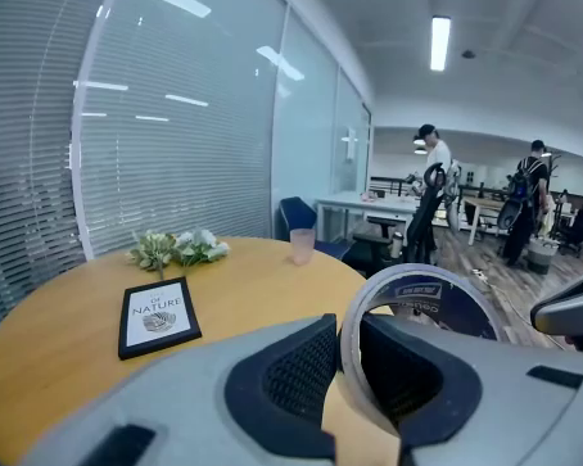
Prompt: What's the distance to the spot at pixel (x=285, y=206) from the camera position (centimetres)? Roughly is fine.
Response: 148 cm

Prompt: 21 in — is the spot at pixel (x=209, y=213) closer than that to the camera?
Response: No

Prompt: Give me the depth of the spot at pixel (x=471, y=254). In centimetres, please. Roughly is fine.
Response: 199 cm

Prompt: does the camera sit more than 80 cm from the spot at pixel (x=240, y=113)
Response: Yes

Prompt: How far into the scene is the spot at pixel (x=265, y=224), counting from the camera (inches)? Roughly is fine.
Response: 56 in

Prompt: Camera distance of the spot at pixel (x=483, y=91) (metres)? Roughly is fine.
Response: 1.93 m

